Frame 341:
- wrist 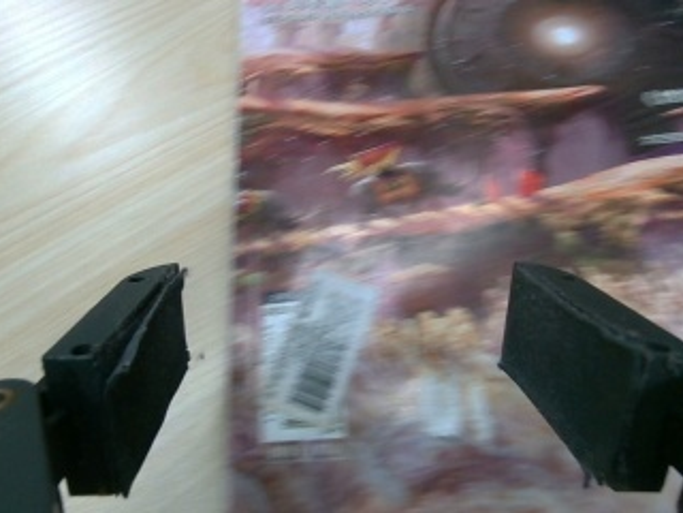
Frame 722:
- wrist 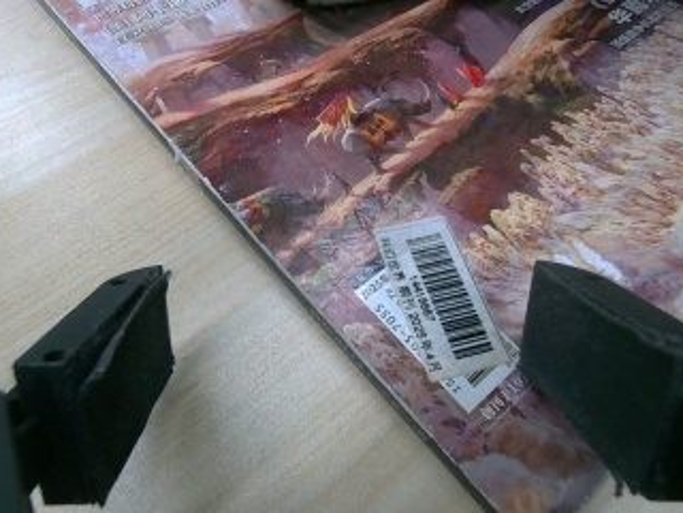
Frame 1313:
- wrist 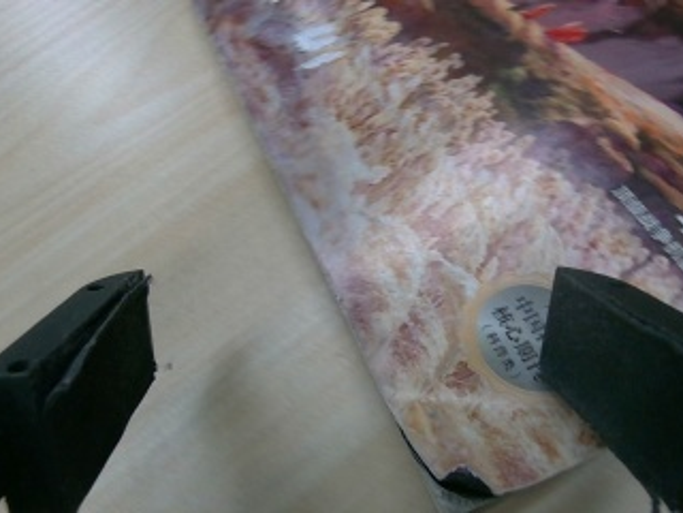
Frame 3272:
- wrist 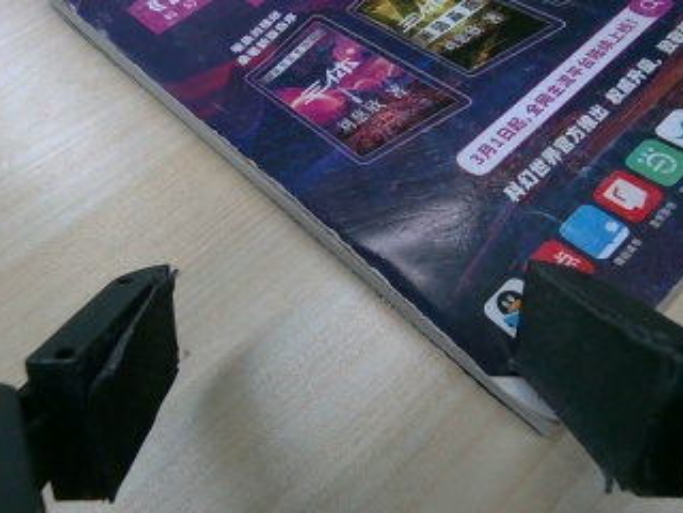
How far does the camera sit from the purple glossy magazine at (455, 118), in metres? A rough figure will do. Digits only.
0.14
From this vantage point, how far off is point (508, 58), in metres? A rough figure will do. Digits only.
0.15
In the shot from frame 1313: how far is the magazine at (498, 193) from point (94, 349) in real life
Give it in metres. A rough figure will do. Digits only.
0.09
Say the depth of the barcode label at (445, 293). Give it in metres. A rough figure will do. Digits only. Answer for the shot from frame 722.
0.11
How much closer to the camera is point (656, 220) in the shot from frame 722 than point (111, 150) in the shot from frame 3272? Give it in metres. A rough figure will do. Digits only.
0.03
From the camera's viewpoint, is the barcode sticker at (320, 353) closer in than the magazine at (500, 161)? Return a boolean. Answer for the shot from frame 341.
true
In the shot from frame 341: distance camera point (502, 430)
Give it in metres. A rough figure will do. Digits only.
0.12
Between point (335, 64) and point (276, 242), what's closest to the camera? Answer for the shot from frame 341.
point (276, 242)
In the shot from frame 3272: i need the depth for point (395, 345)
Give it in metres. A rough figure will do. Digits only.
0.11
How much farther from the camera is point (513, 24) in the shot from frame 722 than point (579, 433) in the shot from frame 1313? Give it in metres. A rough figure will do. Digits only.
0.07
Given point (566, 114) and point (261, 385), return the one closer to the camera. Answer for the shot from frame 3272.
point (261, 385)
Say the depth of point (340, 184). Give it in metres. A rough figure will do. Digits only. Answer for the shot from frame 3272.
0.13
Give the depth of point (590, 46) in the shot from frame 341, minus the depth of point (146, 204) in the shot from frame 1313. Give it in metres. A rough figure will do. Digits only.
0.04
